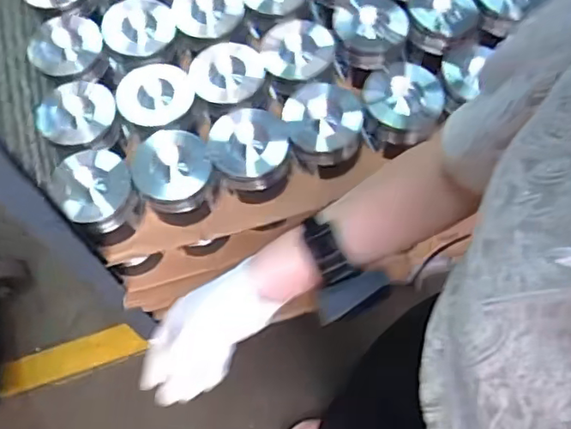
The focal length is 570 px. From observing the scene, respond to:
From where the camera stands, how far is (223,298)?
557 millimetres

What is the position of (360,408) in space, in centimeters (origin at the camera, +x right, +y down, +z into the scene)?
(13.3, 34.3, 100.5)

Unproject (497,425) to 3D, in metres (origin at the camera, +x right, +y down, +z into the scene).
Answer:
(0.121, 0.121, 0.324)

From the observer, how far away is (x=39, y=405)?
1.45 metres

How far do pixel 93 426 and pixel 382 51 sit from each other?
1.17 metres

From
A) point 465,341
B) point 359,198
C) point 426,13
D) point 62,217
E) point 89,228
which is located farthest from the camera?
point 426,13

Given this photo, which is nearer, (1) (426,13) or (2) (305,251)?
(2) (305,251)

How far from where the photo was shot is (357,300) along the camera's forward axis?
1.650 ft

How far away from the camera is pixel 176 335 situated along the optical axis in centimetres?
56.4

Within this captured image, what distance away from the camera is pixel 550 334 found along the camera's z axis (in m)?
0.29

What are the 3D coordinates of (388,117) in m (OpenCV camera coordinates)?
(0.150, -0.141, 0.827)

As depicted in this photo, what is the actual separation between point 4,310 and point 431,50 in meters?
1.25

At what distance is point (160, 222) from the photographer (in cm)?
86.5

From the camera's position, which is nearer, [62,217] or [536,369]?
[536,369]

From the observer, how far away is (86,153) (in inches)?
32.80

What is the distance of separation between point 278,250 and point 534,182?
0.852 feet

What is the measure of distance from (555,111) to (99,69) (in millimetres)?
808

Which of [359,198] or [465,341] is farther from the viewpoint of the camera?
[359,198]

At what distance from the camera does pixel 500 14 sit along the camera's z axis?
3.029 ft

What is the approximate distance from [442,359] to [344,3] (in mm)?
659

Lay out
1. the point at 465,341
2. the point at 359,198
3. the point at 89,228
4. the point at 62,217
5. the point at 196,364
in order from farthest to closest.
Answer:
the point at 89,228 → the point at 62,217 → the point at 196,364 → the point at 359,198 → the point at 465,341

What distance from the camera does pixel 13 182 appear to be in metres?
0.59

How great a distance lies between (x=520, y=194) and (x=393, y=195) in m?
0.19
